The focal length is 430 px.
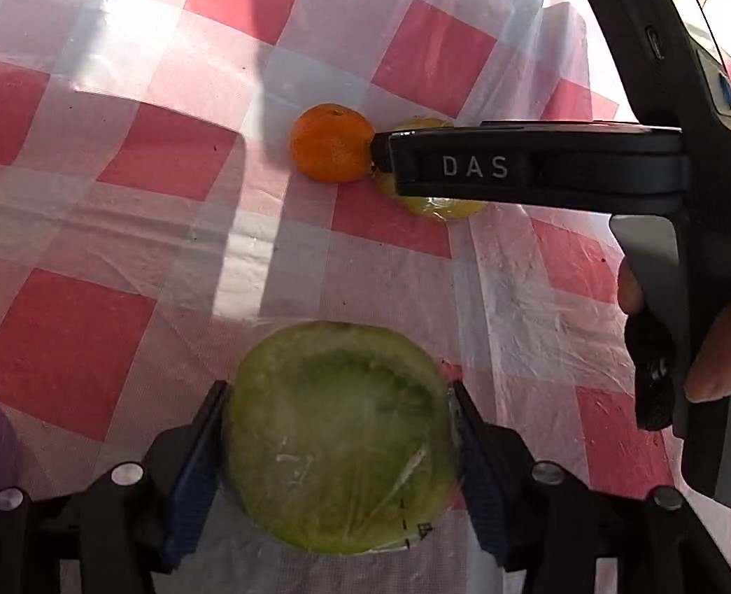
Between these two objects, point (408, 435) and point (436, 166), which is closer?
point (408, 435)

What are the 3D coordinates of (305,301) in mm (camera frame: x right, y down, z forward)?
(-22, 2, 158)

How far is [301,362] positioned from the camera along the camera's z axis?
0.099 metres

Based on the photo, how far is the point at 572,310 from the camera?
7.85 inches

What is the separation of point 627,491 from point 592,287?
115 mm

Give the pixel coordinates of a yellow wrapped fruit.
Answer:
(436, 206)

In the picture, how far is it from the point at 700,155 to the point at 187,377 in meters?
0.155

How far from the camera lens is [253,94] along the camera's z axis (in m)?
0.207

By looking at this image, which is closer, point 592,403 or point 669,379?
point 669,379

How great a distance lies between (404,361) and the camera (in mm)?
106

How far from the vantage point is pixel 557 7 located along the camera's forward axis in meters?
0.187

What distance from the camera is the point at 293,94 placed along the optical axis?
0.697 ft

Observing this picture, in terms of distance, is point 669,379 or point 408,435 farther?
point 669,379

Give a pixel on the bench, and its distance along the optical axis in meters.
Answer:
[61,342], 0.117 meters

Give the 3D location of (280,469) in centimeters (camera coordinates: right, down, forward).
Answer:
(-1.8, 3.8, 8.9)

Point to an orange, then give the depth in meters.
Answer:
(332,143), 0.187 meters

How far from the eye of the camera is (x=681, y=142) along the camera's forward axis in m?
0.077

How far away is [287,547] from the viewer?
0.102 meters

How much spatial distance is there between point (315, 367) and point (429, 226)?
12.7 centimetres

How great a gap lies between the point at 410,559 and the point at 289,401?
2.47 inches
